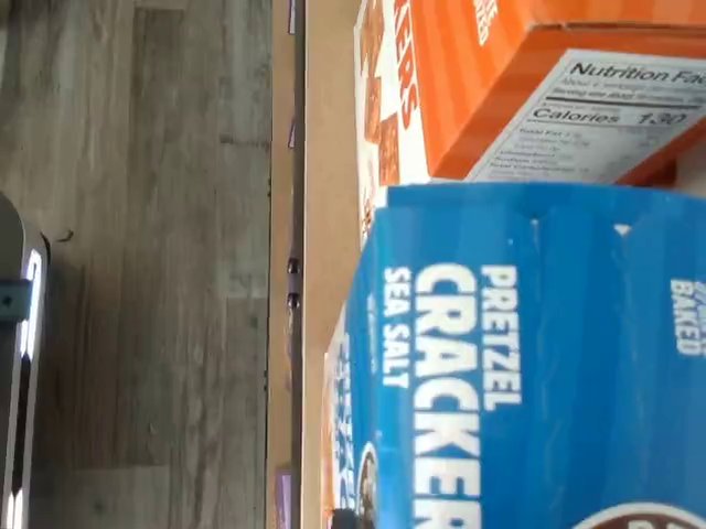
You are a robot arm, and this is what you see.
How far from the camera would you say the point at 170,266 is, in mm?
around 1046 mm

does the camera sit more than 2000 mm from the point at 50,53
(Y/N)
N

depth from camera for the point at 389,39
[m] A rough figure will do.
around 0.26 m

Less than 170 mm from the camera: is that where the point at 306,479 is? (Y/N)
N

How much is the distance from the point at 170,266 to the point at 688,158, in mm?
around 896 mm

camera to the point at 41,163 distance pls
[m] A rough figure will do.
around 1.05 m

